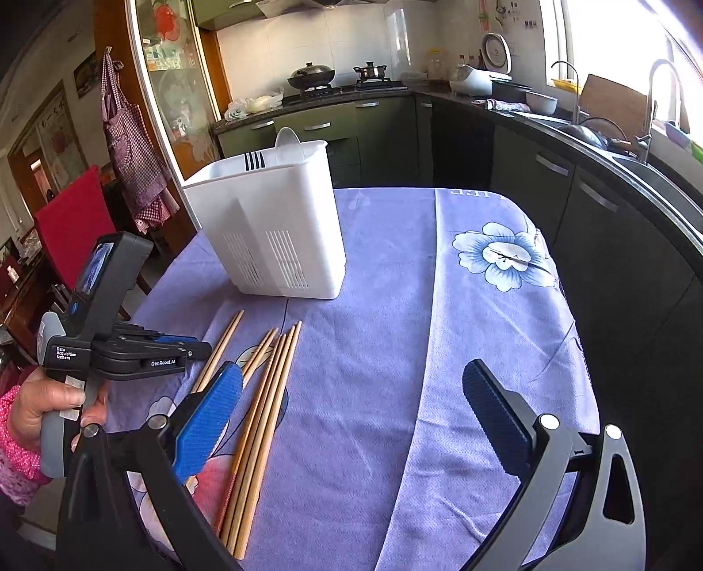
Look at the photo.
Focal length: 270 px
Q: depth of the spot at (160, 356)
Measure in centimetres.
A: Estimated at 15.8 cm.
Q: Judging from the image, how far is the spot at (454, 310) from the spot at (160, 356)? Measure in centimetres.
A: Somewhere around 26.5 cm.
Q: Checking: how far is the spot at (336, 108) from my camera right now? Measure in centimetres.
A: Its depth is about 131.3 cm.
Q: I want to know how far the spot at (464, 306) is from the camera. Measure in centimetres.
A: It's roughly 26.2 cm from the lens.
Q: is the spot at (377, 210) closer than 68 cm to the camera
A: yes
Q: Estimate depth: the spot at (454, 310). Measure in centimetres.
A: It's about 26.1 cm away.
